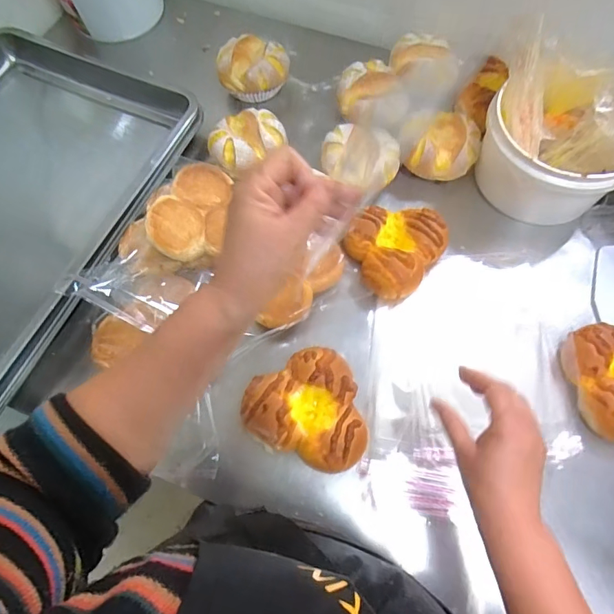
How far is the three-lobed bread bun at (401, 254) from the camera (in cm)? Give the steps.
Edges: (341, 243), (447, 243)
Physical size ≈ 14.7 cm
Apparent size = 447 − 341 = 106 px
Focal length ≈ 440 px
Depth = focal length × physical size ÷ apparent size = 440 × 14.7 ÷ 106 = 61.0 cm
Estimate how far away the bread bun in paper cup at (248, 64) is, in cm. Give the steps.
Edges: (216, 68), (289, 68)
Physical size ≈ 12.3 cm
Apparent size = 289 − 216 = 73 px
Depth = focal length × physical size ÷ apparent size = 440 × 12.3 ÷ 73 = 74.1 cm
